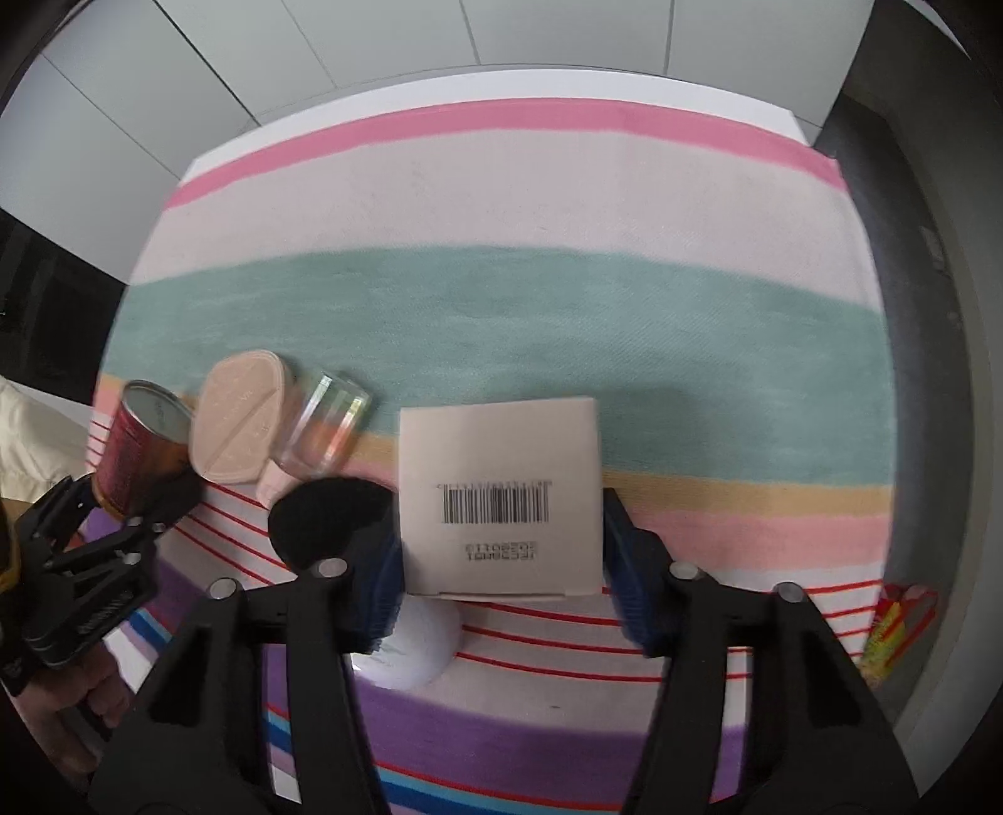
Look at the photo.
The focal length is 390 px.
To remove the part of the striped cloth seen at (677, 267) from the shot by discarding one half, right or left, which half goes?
right

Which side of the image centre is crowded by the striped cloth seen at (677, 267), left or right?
right

